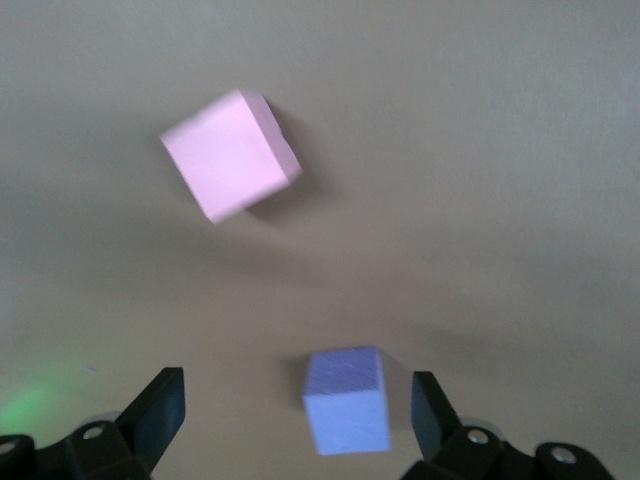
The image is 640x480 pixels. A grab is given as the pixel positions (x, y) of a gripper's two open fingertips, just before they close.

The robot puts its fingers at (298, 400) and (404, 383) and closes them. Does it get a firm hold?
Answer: Yes

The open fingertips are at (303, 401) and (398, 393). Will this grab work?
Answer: Yes

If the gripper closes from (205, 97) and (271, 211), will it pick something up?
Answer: Yes

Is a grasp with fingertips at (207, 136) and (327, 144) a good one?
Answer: No

